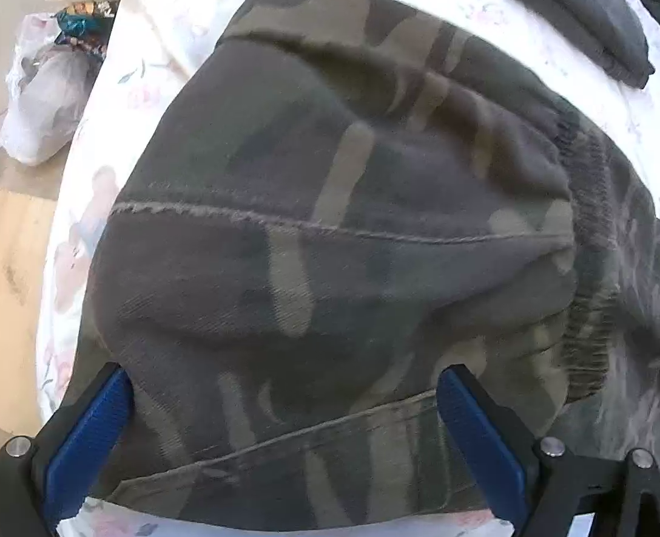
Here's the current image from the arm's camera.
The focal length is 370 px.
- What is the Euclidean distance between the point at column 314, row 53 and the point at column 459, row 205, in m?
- 0.083 meters
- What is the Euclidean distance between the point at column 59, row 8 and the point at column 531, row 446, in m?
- 0.891 meters
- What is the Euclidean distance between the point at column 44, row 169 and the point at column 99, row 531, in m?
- 0.667 meters
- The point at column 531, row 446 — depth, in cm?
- 7.0 centimeters
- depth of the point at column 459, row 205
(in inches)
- 5.5 inches
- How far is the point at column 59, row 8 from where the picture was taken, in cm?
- 45.8 centimeters
